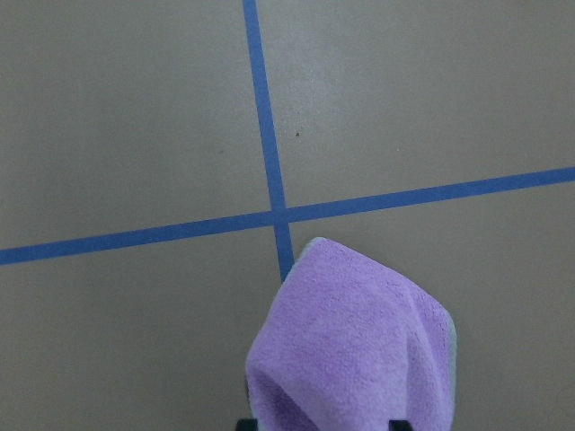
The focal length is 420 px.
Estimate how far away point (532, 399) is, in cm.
25.8
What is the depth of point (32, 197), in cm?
27.8
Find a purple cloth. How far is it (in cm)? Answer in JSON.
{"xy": [334, 318], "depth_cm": 23.1}
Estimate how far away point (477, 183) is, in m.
0.288
